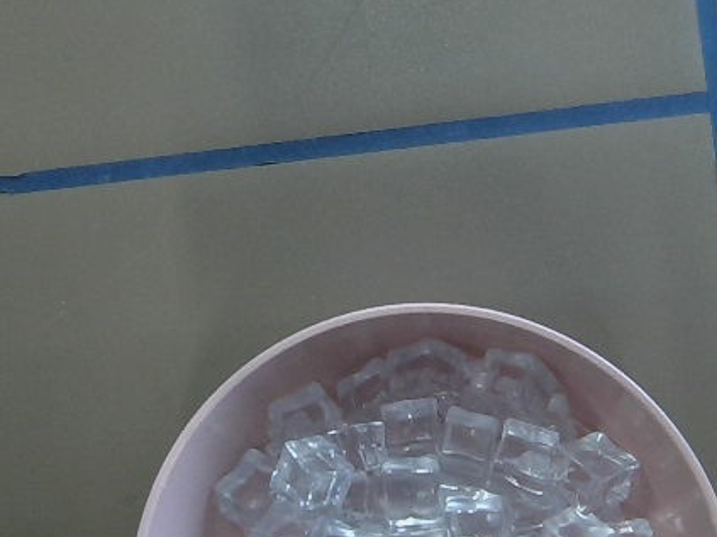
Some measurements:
Range to point (372,341)? I need it in cm.
Answer:
29.7
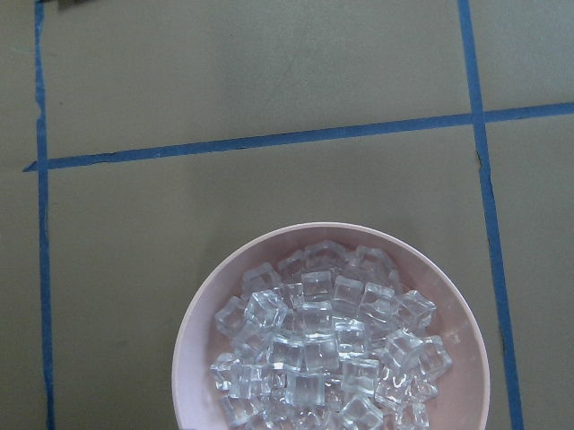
Range to point (147,55)? I need it in cm.
Answer:
39.7
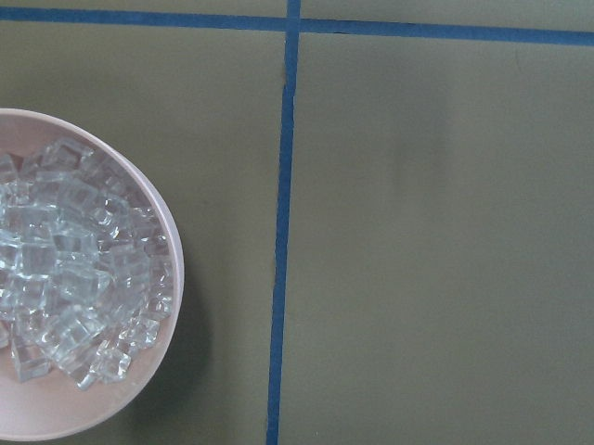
Range to point (497,412)? I need it in cm.
Answer:
35.4
